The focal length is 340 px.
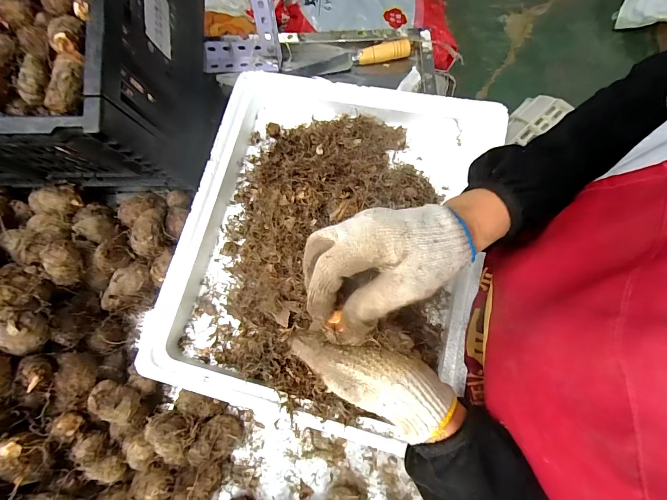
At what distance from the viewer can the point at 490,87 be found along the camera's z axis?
1319mm

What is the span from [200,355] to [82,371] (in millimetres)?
130

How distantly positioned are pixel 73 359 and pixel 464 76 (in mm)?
1527

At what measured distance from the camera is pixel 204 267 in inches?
18.69

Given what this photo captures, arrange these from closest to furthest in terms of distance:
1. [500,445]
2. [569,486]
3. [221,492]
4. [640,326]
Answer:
1. [640,326]
2. [569,486]
3. [500,445]
4. [221,492]

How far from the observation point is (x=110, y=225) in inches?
18.03

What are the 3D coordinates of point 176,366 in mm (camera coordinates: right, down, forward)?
(-188, 139, 406)

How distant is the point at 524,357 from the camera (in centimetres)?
22.1

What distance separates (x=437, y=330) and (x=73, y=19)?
59.2cm

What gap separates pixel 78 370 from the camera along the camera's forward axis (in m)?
0.398

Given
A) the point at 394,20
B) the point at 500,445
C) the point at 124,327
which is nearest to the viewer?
the point at 500,445

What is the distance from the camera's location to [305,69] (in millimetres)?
557

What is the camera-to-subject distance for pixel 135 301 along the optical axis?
46.0 centimetres

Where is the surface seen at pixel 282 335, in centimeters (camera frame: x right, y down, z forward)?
(-6.2, 10.4, 41.5)

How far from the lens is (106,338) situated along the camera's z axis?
437 millimetres

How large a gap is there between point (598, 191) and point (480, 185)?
80 millimetres

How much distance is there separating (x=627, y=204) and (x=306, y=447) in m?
0.416

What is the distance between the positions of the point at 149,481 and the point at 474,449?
1.172ft

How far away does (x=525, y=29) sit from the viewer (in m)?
1.348

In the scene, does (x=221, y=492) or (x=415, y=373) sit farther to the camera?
(x=221, y=492)

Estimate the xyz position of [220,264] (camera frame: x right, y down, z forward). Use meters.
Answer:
(-0.157, 0.020, 0.473)

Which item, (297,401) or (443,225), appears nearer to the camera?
(443,225)

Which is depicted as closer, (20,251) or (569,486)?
(569,486)
